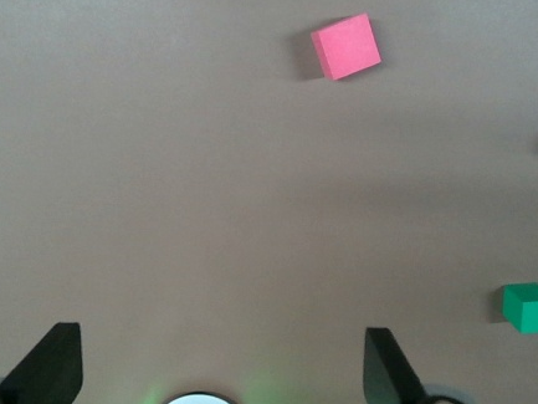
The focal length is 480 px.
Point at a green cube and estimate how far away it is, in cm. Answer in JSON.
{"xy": [529, 306], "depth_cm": 65.6}
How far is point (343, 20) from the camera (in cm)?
60.8
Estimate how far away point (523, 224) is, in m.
0.679
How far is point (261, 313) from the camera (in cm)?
70.8
